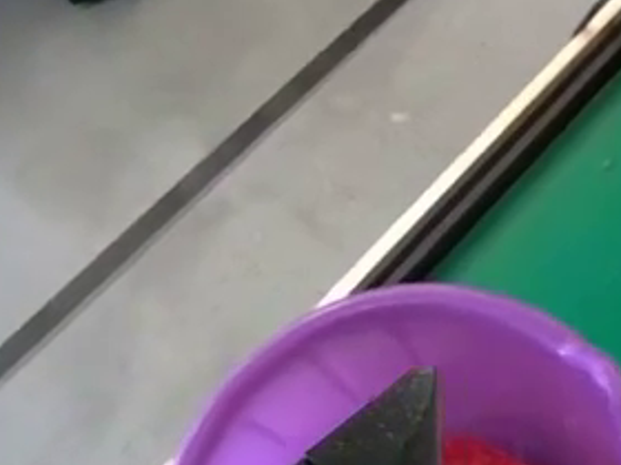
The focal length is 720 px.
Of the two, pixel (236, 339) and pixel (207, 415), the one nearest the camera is pixel (207, 415).
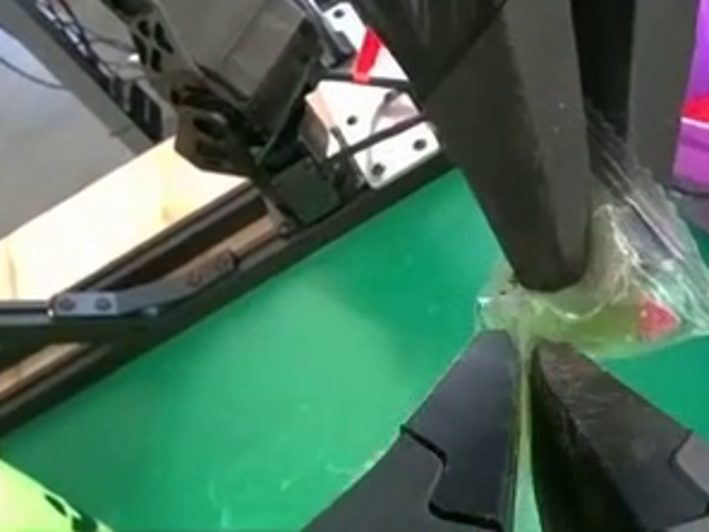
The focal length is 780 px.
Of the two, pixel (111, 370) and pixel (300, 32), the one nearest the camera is pixel (300, 32).
